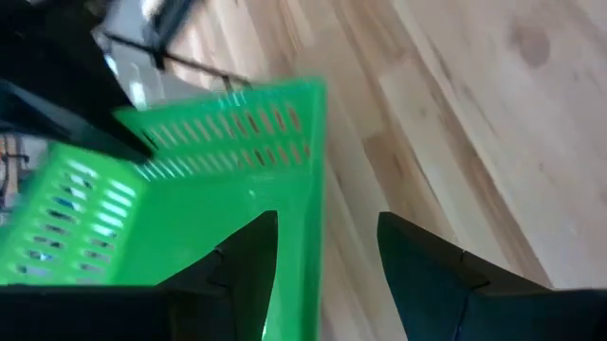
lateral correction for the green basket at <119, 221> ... left
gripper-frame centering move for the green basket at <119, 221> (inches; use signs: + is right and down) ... -6.0, 2.3
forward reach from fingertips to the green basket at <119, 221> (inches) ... 4.2
